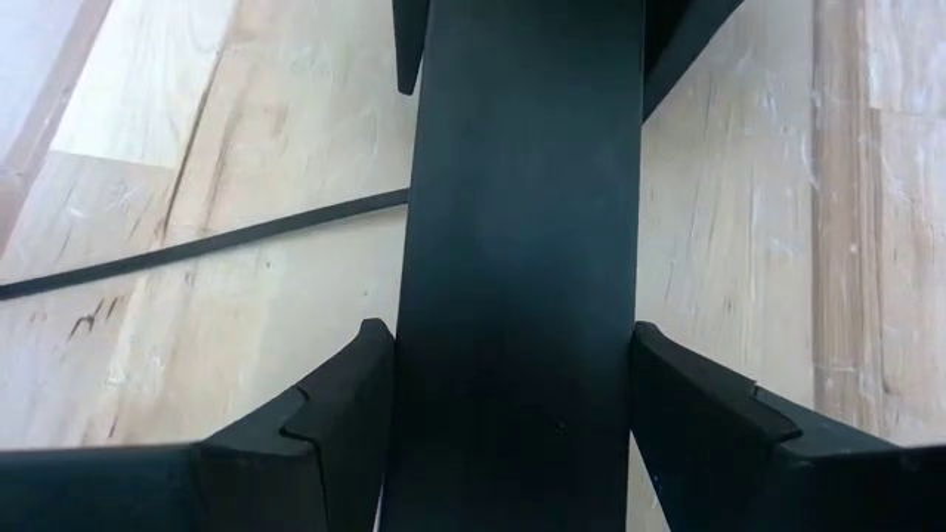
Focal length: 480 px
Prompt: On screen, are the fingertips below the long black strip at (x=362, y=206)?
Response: Yep.

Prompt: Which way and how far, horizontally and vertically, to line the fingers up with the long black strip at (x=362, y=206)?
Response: 1.8 inches left and 0.8 inches up.

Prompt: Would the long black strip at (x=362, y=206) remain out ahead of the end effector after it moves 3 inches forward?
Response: nope

